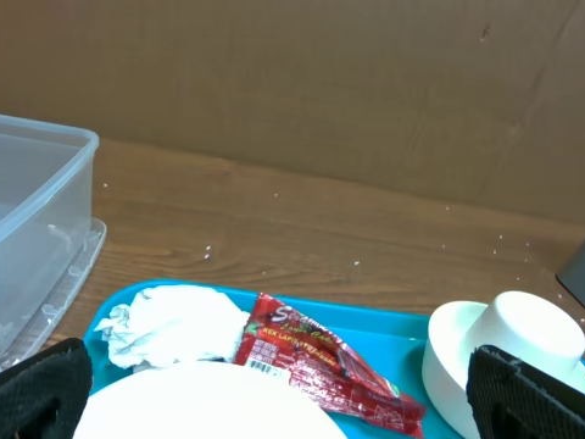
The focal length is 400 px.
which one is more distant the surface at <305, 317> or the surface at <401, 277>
the surface at <401, 277>
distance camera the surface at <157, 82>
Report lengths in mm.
556 millimetres
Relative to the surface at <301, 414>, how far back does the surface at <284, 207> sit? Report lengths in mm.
273 millimetres
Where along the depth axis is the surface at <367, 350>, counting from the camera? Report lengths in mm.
328 millimetres
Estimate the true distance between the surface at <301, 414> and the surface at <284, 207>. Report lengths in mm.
305 millimetres
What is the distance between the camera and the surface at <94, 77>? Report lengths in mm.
552 millimetres
